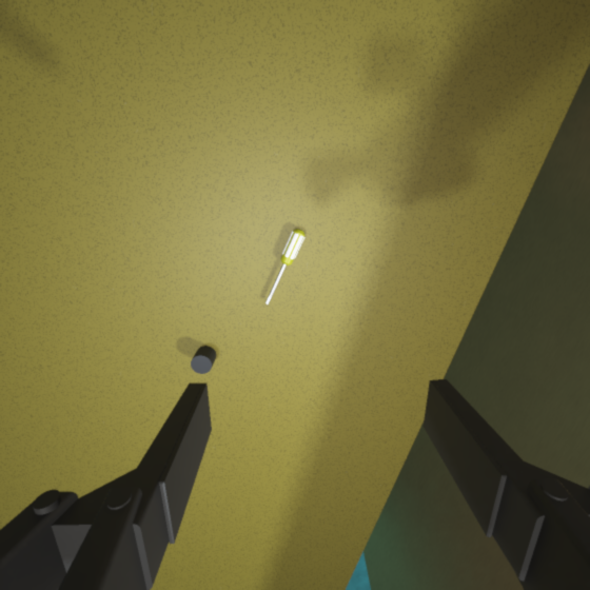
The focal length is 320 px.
* **distance from camera to the point at <241, 572>:** 568 millimetres
* **the screwdriver near <289, 255> camera depth:** 367 millimetres
* **depth of the cap near <203, 359>:** 397 millimetres
* **larger camera distance the point at <244, 438> or the point at <546, 165>:** the point at <546, 165>
* **measured distance the screwdriver near <289, 255> to the cap near <203, 359>:** 169 millimetres
* **distance camera to the point at <78, 463>:** 482 millimetres
* **extra depth of the point at <342, 343> over the point at <109, 205>:** 60 millimetres
* **sensor-to-point at <330, 135> distance:** 340 millimetres
